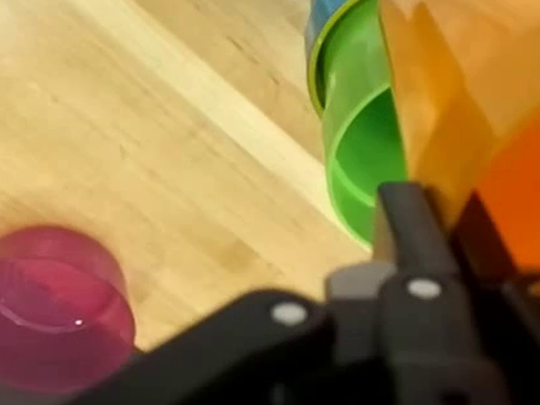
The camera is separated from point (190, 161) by 58.3 cm.
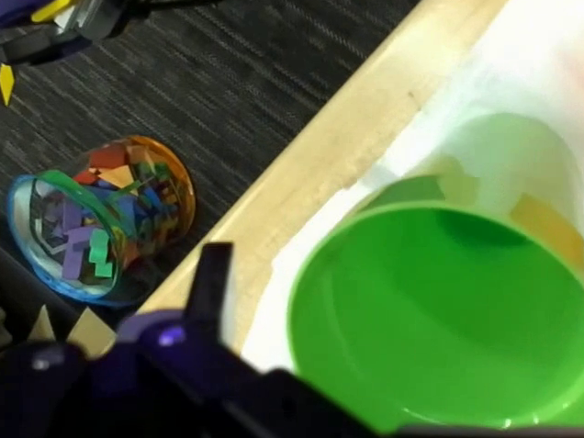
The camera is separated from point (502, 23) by 27.8 cm.
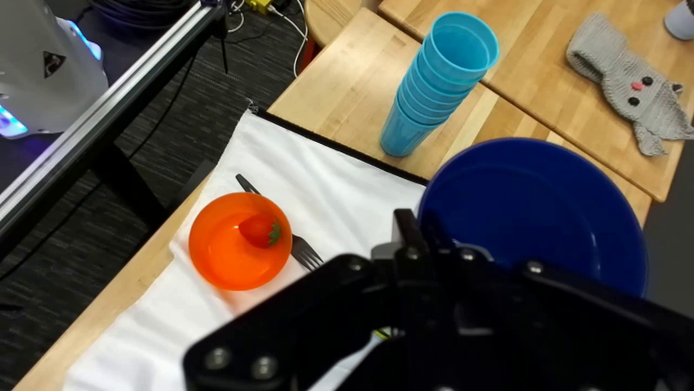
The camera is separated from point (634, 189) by 66.8 cm.
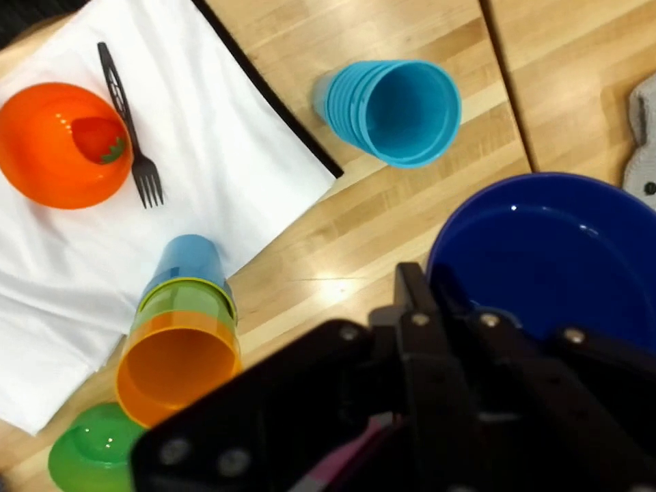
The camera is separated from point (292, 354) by 10.9 cm.
